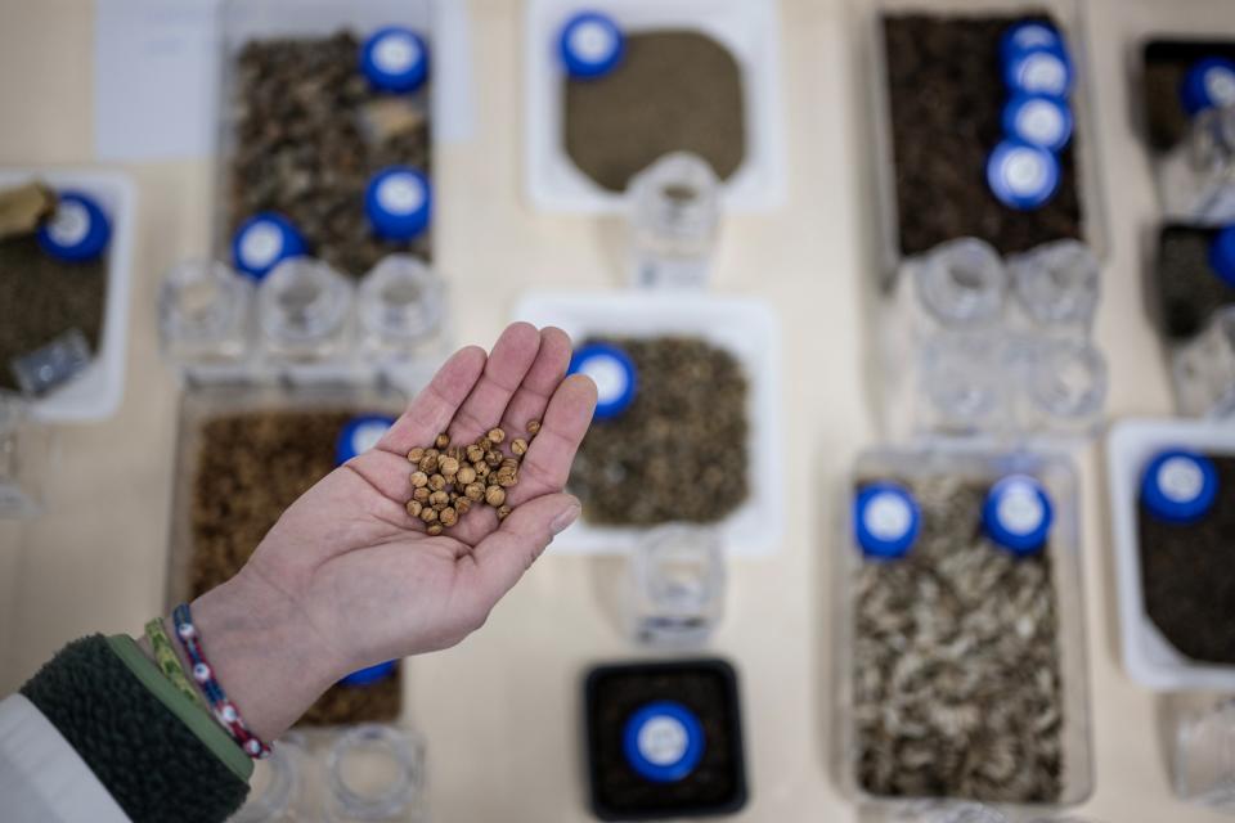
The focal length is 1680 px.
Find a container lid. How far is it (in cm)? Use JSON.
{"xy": [663, 741], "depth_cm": 84.0}
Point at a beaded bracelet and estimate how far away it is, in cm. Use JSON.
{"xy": [214, 687], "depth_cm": 70.7}
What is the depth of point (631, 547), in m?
0.900
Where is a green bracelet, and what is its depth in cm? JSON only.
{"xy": [170, 661], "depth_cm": 70.3}
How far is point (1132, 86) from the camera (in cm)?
99.8
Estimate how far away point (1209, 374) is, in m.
0.933
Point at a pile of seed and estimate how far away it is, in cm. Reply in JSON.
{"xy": [959, 664], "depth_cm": 88.3}
